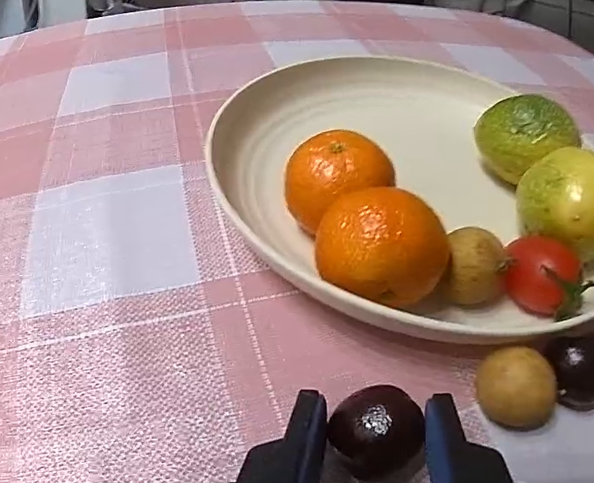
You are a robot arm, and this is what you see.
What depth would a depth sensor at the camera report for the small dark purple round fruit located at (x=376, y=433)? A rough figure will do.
approx. 0.13 meters
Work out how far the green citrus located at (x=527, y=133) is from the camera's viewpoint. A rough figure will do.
approx. 0.23 meters
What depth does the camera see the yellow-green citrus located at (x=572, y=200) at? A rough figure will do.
approx. 0.18 meters
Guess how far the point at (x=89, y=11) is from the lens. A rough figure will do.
approx. 1.28 meters
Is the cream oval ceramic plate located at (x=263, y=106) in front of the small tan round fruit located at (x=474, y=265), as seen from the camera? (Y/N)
N
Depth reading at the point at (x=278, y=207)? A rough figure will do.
approx. 0.23 meters
